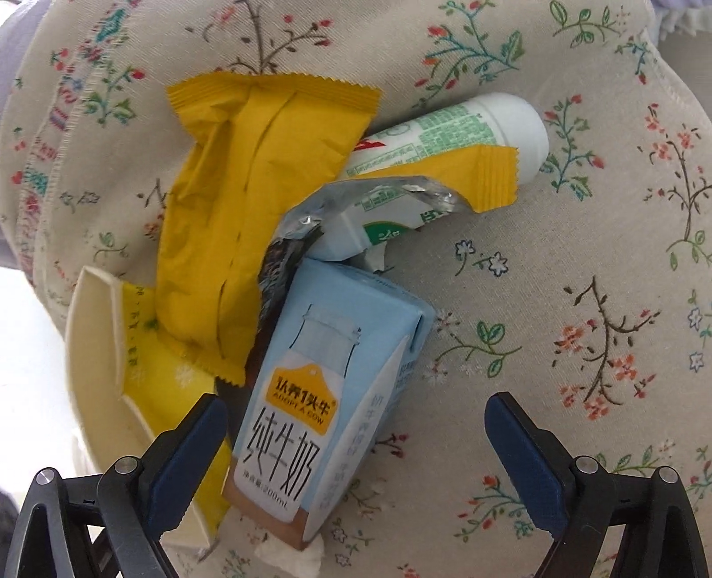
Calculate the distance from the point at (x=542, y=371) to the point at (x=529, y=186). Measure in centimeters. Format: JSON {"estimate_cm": 9}
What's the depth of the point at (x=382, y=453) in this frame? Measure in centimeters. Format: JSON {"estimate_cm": 13}
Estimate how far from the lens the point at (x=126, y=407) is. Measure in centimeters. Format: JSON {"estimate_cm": 13}
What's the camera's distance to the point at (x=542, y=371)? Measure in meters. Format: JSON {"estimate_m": 0.10}
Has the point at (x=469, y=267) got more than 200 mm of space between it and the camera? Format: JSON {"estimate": false}
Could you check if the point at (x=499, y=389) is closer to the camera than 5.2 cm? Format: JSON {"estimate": false}
